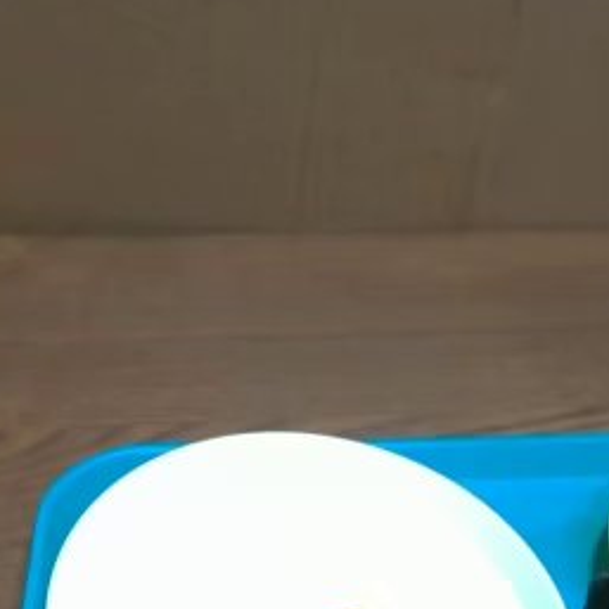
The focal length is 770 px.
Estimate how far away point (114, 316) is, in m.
0.500
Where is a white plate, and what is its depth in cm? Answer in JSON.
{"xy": [268, 534], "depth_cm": 32.6}
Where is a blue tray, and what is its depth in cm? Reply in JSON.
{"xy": [548, 477], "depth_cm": 37.0}
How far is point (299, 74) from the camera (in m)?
0.567
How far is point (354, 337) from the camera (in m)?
0.489
